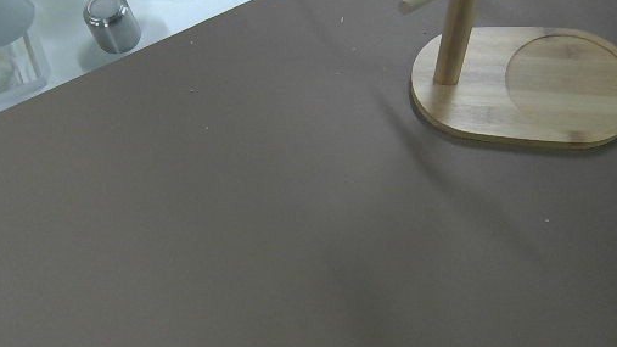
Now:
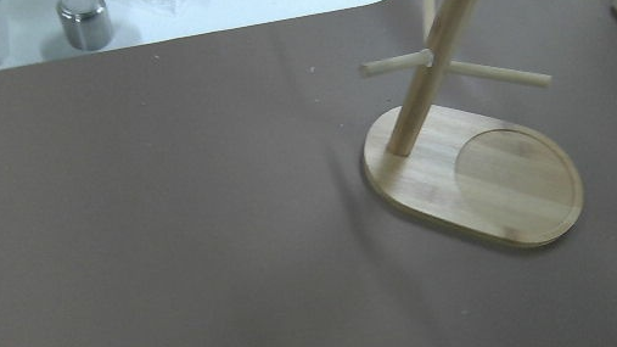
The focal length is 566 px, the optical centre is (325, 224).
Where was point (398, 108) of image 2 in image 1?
[438, 38]
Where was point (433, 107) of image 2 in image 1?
[473, 29]
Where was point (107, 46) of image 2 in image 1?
[139, 44]
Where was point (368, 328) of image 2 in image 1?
[454, 256]
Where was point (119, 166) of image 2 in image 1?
[185, 153]
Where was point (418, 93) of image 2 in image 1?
[456, 18]
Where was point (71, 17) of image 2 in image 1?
[99, 24]
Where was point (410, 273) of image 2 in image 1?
[484, 196]
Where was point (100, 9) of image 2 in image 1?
[124, 9]
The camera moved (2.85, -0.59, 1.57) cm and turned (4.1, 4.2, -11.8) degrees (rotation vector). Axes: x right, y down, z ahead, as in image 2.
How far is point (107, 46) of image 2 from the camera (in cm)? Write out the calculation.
In image 1: (139, 44)
Lens distortion: small
Without the rotation = (139, 44) rotated by (-4.1, -4.2, 11.8) degrees = (134, 45)
Disparity in x = 134 - 107 = 27 px
Pixels from centre = 134 - 325 = -191 px
Depth = (focal length × move right - pixels from centre × move ahead) / disparity = (566 × 2.85 - (-191) × 1.57) / 27 = (1613.1 - (-299.87)) / 27 = 1912.97 / 27 = 70.9 cm
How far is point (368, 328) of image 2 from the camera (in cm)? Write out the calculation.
In image 1: (454, 256)
Lens distortion: small
Without the rotation = (454, 256) rotated by (-4.1, -4.2, 11.8) degrees = (399, 317)
Disparity in x = 399 - 368 = 31 px
Pixels from centre = 399 - 325 = 74 px
Depth = (focal length × move right - pixels from centre × move ahead) / disparity = (566 × 2.85 - 74 × 1.57) / 31 = (1613.1 - 116.18) / 31 = 1496.92 / 31 = 48.3 cm
